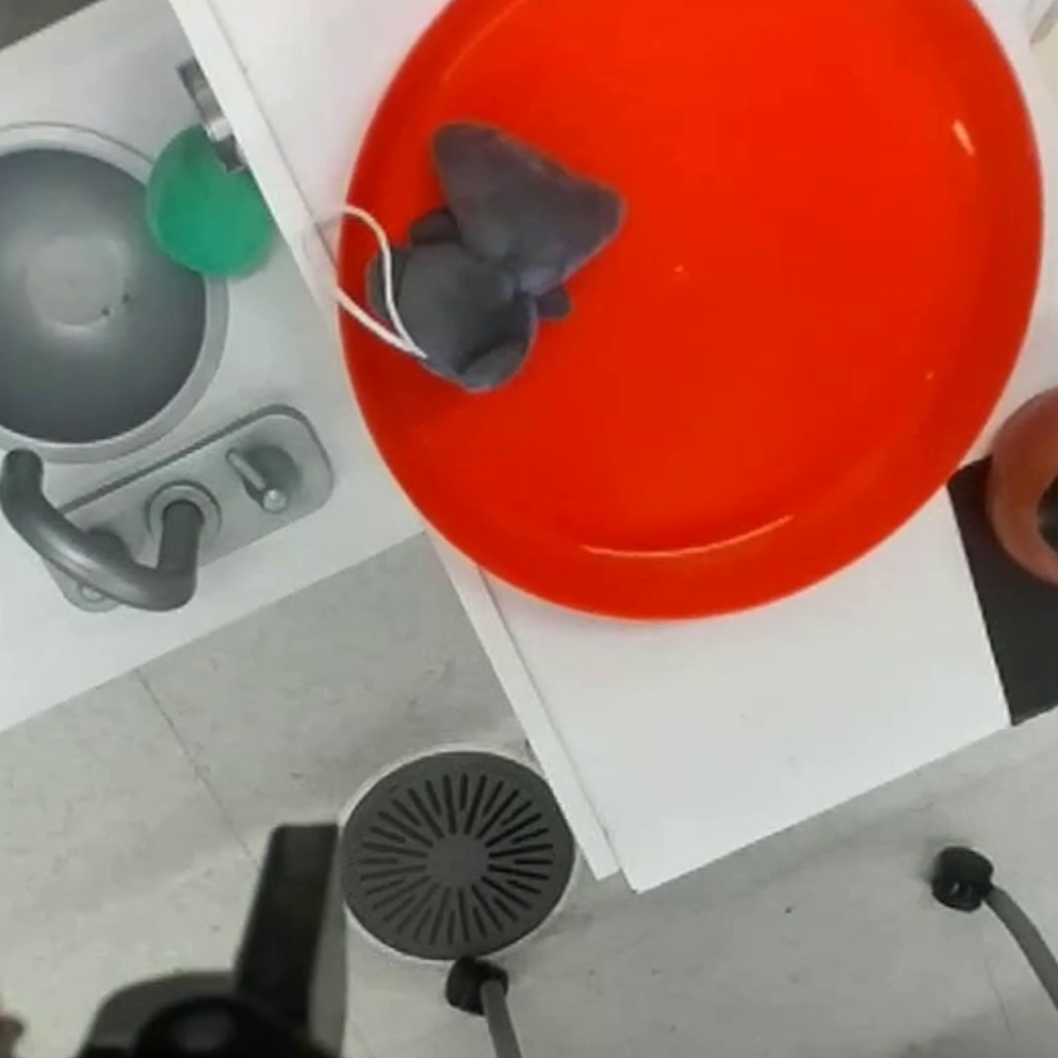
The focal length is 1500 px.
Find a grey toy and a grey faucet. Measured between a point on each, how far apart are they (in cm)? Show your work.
Grey toy: at (530, 219), depth ≈ 36.0 cm
Grey faucet: at (84, 552), depth ≈ 63.1 cm
Offset in the image plane ≈ 18.7 cm
Depth offset = 63.1 - 36.0 = 27.1 cm
Straight-line distance = √(offset in the image plane² + depth offset²) = √(18.7² + 27.1²) = 32.9 cm
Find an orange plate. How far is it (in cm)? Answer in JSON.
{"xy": [738, 419], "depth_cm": 41.3}
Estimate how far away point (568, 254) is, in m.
0.368
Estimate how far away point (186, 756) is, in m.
1.332
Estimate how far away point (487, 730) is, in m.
1.357
